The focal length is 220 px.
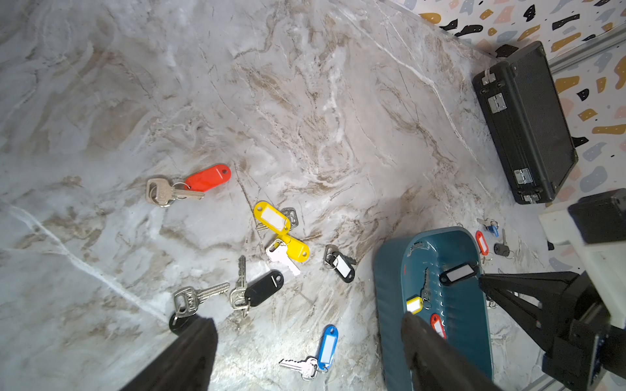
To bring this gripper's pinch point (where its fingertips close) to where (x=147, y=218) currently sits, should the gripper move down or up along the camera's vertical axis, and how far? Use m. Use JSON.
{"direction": "up", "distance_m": 0.036}

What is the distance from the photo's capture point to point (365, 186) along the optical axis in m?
0.33

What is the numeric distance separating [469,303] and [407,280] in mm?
99

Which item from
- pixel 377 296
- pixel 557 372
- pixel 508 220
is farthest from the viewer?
pixel 508 220

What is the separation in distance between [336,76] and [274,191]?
19.2cm

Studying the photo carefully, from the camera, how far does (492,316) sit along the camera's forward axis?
0.44 metres

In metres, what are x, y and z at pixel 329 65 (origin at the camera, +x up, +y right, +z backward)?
(0.190, 0.028, -0.322)

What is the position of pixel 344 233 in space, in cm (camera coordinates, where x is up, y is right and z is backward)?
(-3.9, 4.8, -30.8)

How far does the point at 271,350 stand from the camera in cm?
25.3

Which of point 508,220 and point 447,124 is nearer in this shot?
point 447,124

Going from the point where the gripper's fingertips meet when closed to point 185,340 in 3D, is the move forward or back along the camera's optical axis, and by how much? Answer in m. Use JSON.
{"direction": "back", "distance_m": 0.017}

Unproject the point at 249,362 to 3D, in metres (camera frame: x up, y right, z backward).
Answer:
(-0.164, -0.066, -0.242)

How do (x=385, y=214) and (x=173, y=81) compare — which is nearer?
(x=173, y=81)

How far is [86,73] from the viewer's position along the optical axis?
0.21m

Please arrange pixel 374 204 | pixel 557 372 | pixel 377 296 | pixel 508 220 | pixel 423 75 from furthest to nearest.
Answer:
pixel 508 220, pixel 423 75, pixel 374 204, pixel 377 296, pixel 557 372

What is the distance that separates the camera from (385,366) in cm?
31.0

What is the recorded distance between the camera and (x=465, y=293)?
344 millimetres

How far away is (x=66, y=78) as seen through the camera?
0.20 m

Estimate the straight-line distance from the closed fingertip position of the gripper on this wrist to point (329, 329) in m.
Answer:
0.21

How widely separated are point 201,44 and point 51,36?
0.405ft

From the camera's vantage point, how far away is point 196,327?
85mm

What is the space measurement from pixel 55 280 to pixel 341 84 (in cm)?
37.5

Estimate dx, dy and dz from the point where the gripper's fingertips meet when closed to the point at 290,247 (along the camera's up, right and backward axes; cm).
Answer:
(0.0, -2.4, -17.3)

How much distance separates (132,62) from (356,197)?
29.4 cm

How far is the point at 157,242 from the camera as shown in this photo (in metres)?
0.22

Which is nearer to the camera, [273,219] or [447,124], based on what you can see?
[273,219]

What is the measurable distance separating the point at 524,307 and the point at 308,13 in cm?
43.4
